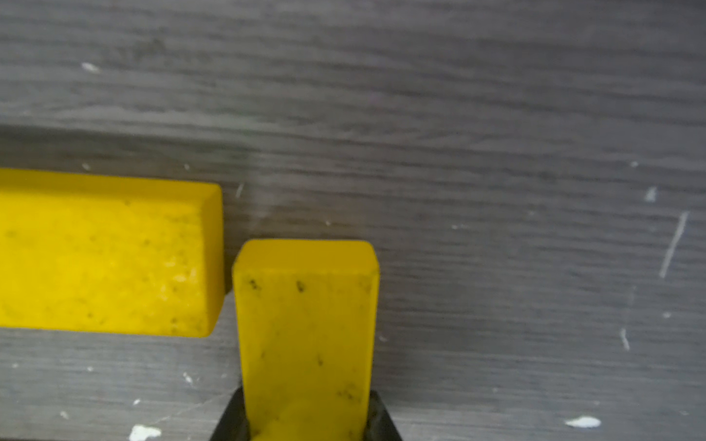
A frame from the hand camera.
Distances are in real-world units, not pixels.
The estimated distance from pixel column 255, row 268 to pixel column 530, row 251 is 65 millimeters.
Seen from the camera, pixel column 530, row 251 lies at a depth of 83 millimeters.
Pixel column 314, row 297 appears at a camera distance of 67 millimeters.
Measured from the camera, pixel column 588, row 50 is 67 millimeters away.
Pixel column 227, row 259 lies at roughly 77 millimeters from the camera.
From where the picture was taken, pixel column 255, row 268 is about 64 millimeters away.
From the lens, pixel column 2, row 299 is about 60 millimeters away.
